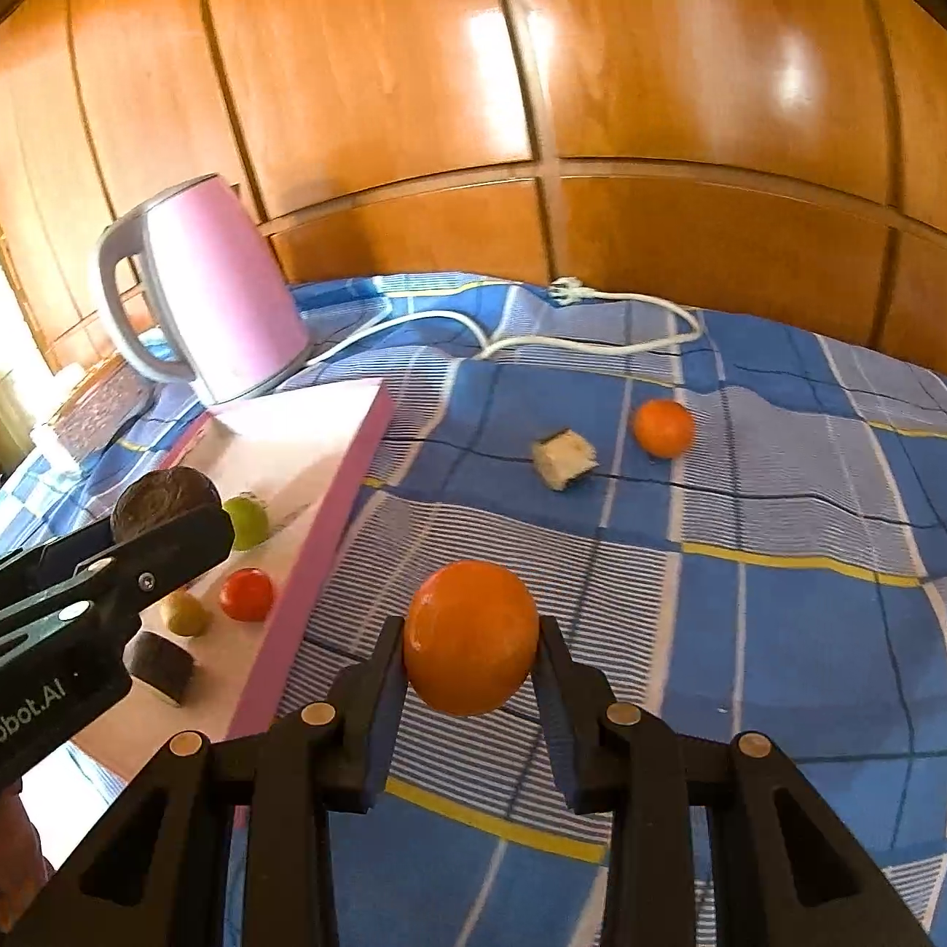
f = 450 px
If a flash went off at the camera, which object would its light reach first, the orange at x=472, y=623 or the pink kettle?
The orange.
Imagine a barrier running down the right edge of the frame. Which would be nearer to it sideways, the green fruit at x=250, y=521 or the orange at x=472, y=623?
The orange.
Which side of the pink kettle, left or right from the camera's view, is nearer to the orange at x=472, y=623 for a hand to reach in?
Right.
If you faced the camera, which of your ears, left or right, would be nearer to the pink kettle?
Right.
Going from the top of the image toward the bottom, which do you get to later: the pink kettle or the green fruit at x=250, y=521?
The green fruit.
